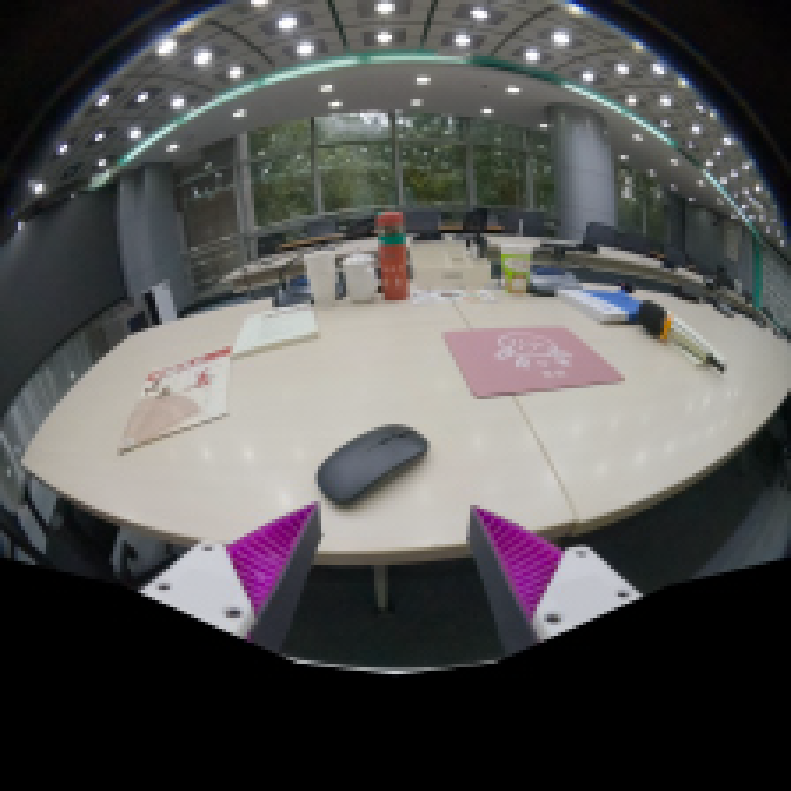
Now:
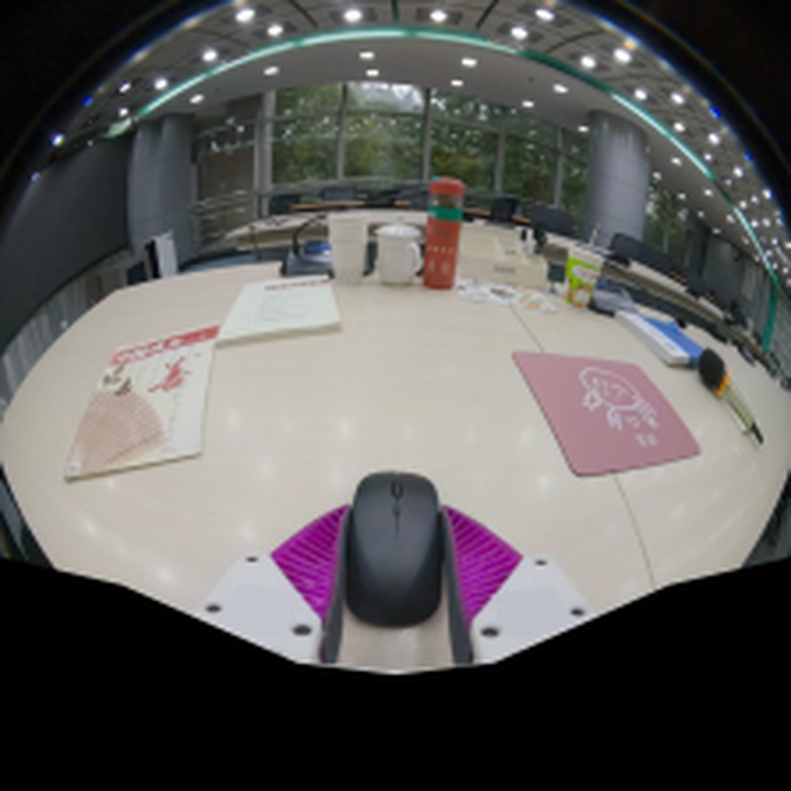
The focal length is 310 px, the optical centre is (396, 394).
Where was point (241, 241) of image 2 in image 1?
[236, 284]
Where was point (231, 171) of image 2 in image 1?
[215, 216]
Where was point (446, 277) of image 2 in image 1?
[400, 289]
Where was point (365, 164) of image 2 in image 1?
[345, 193]
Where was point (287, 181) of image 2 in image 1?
[271, 221]
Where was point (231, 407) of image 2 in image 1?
[246, 389]
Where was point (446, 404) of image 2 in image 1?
[386, 368]
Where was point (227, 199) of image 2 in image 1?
[215, 245]
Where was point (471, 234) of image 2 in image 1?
[423, 251]
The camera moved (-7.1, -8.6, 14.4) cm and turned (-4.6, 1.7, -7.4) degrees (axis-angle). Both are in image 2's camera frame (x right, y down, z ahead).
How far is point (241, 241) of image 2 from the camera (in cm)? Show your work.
In image 1: (236, 284)
Lens distortion: too large to triangulate
Depth by eye ≈ 157.0 cm
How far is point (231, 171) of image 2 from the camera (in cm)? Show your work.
In image 1: (215, 216)
Lens distortion: too large to triangulate
Depth by eye ≈ 360.1 cm
